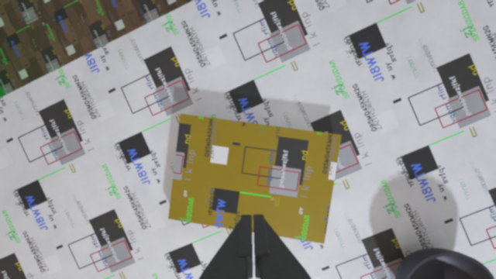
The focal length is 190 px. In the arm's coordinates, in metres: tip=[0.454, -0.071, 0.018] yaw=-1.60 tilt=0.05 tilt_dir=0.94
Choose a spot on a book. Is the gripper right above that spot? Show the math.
Book: pixel (253, 176)
Spot straight below the gripper: (255, 174)
Offset right in the image ≈ -0.002 m
Offset up in the image ≈ -0.002 m
Image right, in the arm's axes = (cos(yaw), sin(yaw)) = (cos(-1.60), sin(-1.60)) = (-0.029, -1.000)
Image up, in the arm's axes = (-sin(yaw), cos(yaw)) = (1.000, -0.029)
Move = offset right · image right + offset up · image up = -0.002 · (-0.029, -1.000) + (-0.002) · (1.000, -0.029) = (-0.002, 0.002) m
Target = tip + move = (0.454, -0.071) + (-0.002, 0.002) = (0.452, -0.069) m
Length of the move = √((-0.002)² + 0.002²) = 0.003 m
Lined up (within 0.02 m)? 0.003 < 0.02, so yes
